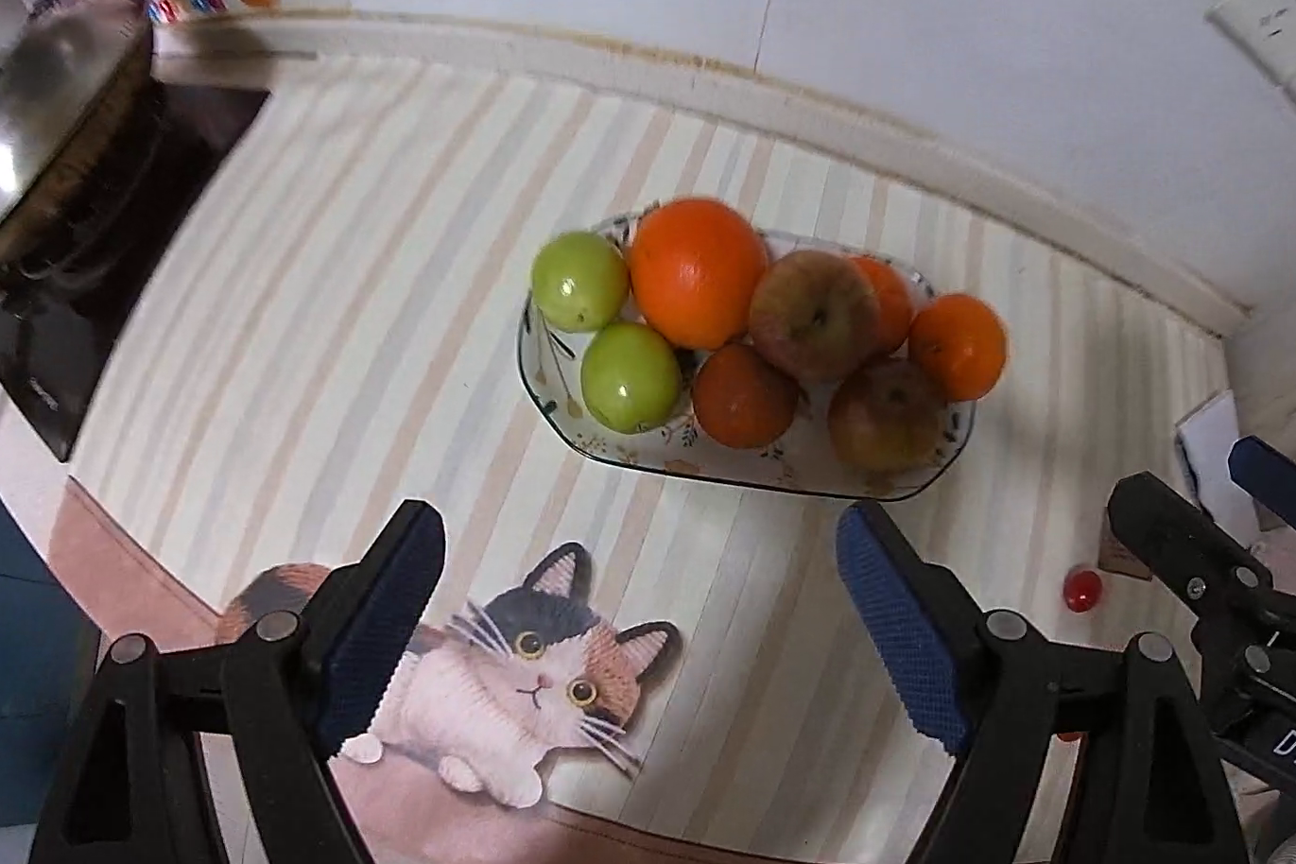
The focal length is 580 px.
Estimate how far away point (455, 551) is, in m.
0.306
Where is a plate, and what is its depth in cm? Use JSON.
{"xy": [799, 462], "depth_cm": 31.6}
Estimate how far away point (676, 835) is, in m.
0.241
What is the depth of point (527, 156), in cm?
41.4
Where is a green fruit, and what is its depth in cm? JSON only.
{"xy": [630, 376], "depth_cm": 29.0}
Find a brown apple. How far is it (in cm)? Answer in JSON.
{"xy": [814, 313], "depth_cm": 25.4}
